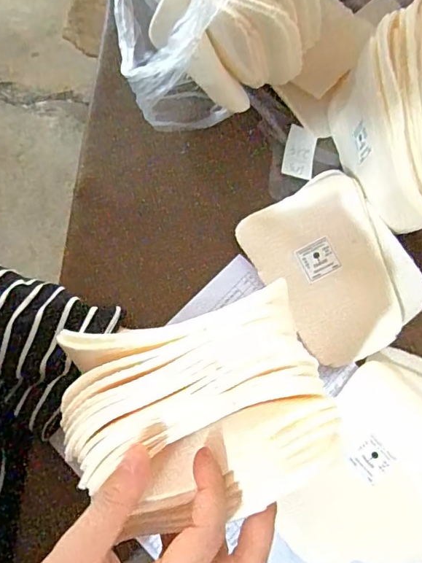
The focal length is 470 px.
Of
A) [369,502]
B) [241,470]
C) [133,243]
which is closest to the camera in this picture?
[241,470]

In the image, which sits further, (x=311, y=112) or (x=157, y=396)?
(x=311, y=112)

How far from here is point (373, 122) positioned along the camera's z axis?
0.339 m

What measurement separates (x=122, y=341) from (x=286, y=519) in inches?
7.72

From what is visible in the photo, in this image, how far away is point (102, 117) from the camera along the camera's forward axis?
42.6 cm

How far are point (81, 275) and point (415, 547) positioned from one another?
1.047 ft

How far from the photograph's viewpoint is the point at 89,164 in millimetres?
411

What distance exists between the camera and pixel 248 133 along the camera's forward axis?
16.27 inches

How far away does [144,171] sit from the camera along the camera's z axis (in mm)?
412

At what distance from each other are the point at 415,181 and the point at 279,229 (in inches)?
4.31

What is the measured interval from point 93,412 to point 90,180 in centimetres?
22.2

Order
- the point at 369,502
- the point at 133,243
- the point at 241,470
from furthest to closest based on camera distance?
the point at 133,243 → the point at 369,502 → the point at 241,470

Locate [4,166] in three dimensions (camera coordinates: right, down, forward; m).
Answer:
(-0.505, -0.281, 1.164)

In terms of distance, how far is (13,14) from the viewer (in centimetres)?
125.2

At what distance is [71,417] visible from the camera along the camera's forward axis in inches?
10.25

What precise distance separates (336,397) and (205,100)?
0.902 ft

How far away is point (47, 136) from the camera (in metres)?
1.171

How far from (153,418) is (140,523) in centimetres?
5.6

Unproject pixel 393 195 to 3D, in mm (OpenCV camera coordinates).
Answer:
(132, -62, 340)

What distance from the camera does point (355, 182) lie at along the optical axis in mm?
376

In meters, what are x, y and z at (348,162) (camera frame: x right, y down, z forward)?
(0.114, -0.099, 0.392)

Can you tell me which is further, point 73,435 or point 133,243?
point 133,243

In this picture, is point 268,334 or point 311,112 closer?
point 268,334
